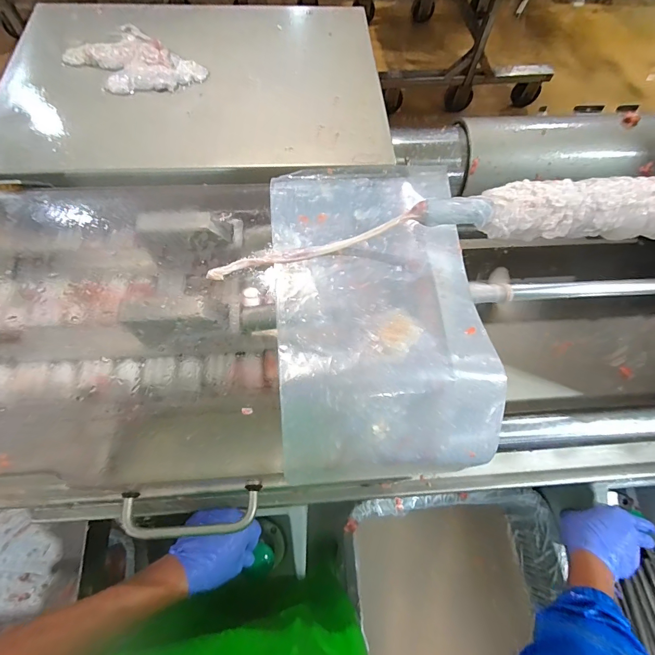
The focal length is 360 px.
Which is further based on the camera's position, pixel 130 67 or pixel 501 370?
pixel 130 67

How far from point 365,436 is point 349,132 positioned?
0.37m

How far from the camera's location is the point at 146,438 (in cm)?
40.7

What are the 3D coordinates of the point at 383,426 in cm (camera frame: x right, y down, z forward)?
(4.5, 7.8, 28.6)

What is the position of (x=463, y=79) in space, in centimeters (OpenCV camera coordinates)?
(81.4, -148.8, 217.3)

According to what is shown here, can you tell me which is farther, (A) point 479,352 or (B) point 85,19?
(B) point 85,19

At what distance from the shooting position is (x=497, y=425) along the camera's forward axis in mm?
298

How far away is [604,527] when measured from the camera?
48.8cm

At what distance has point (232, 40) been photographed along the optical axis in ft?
1.74

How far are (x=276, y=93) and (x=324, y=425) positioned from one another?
454 millimetres

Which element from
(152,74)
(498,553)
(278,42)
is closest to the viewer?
(152,74)

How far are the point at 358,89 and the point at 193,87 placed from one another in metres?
0.22

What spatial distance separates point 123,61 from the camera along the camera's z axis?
0.48 metres

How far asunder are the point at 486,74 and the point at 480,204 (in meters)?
2.66

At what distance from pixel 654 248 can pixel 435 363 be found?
0.74 meters

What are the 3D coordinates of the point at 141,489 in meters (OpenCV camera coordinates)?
(-0.206, 0.180, 0.402)

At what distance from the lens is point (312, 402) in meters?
0.27

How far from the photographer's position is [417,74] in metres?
2.24

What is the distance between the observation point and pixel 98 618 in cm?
35.6

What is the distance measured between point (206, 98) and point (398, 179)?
294 mm

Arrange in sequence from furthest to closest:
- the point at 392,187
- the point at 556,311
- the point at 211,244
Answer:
the point at 556,311 > the point at 392,187 > the point at 211,244

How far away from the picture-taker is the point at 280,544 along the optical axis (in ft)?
1.83

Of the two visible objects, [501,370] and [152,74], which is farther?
[152,74]
